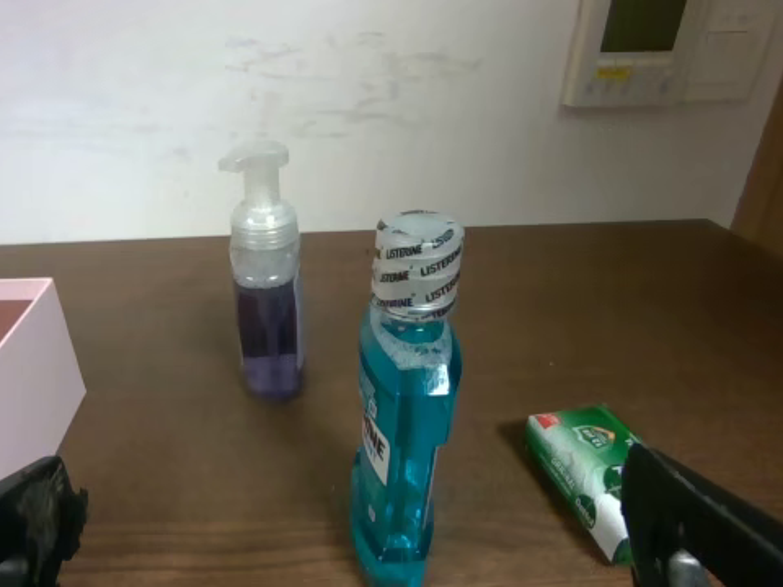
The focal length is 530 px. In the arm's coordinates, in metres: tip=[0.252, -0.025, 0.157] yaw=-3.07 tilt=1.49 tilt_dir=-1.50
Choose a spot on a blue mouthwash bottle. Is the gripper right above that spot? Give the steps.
Blue mouthwash bottle: at (406, 339)
Going straight down, the gripper lands: below the picture
Error right in the picture ≈ 0.030 m
Error up in the picture ≈ 0.091 m
Picture right, in the arm's axes = (cos(yaw), sin(yaw)) = (cos(-3.07), sin(-3.07)) = (-0.997, -0.072)
Picture up, in the arm's axes = (-sin(yaw), cos(yaw)) = (0.072, -0.997)
Move = error right × picture right + error up × picture up = 0.030 × (-0.997, -0.072) + 0.091 × (0.072, -0.997) = (-0.023, -0.093) m
New position = tip + move = (0.252, -0.025) + (-0.023, -0.093) = (0.229, -0.118) m
Length of the move = √((-0.023)² + (-0.093)²) = 0.096 m
Lined up (within 0.02 m)? 0.096 ≥ 0.02, so no
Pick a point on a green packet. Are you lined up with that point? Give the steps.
Green packet: at (578, 439)
Going straight down, the gripper lands: below the picture
Error right in the picture ≈ 0.140 m
Error up in the picture ≈ 0.151 m
Picture right, in the arm's axes = (cos(yaw), sin(yaw)) = (cos(-3.07), sin(-3.07)) = (-0.997, -0.072)
Picture up, in the arm's axes = (-sin(yaw), cos(yaw)) = (0.072, -0.997)
Move = error right × picture right + error up × picture up = 0.140 × (-0.997, -0.072) + 0.151 × (0.072, -0.997) = (-0.129, -0.161) m
New position = tip + move = (0.252, -0.025) + (-0.129, -0.161) = (0.123, -0.186) m
Length of the move = √((-0.129)² + (-0.161)²) = 0.206 m
Lined up (within 0.02 m)? 0.206 ≥ 0.02, so no
